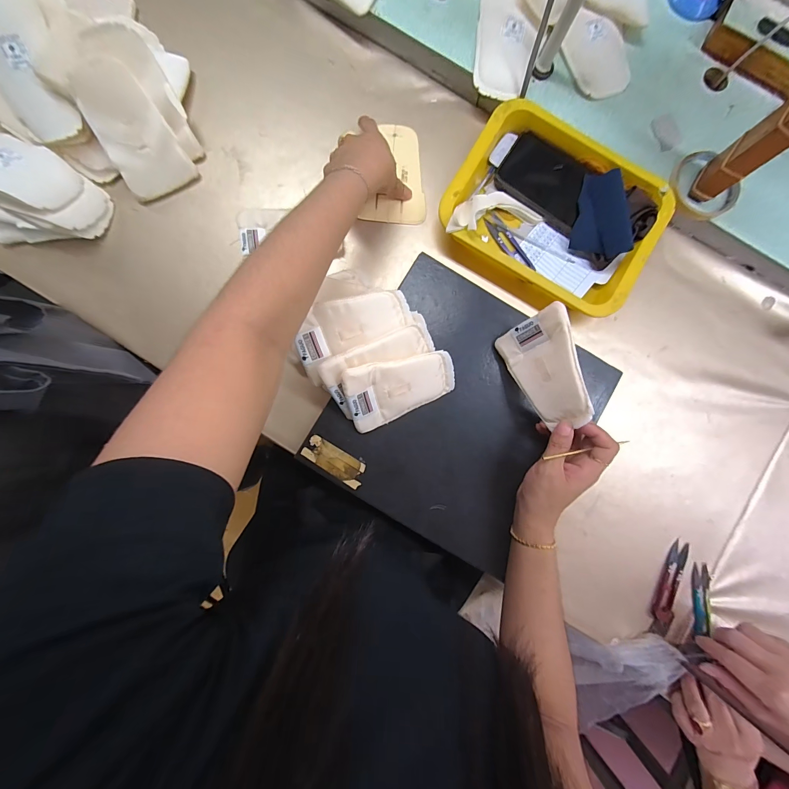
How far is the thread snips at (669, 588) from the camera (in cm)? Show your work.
Edges: (678, 540), (657, 634)
Actual span ≈ 12.7 cm
Span in the image = √((678 - 657)² + (634 - 540)²) = 96 px
Focal length ≈ 330 px
Depth = focal length × actual span / span in the image = 330 × 12.7 / 96 = 43.7 cm
